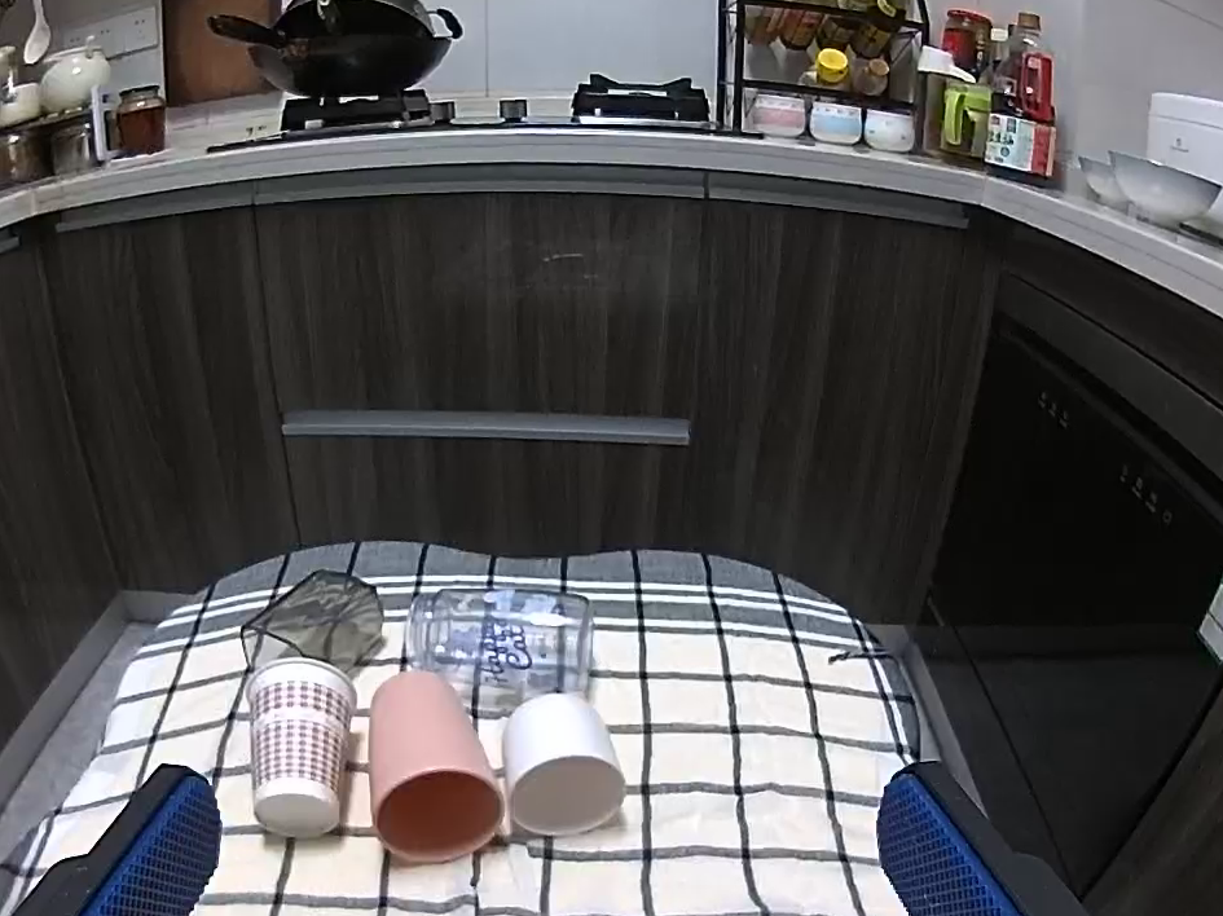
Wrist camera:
> If the white cup located at x=563, y=763 is dragged toward the dotted cup located at x=300, y=748, which side of the white cup located at x=563, y=763 trails, left or right?
right
> Asked which side of the dotted cup located at x=300, y=748 the white cup located at x=563, y=763 is on, which answer would be a lie, right or left?
left
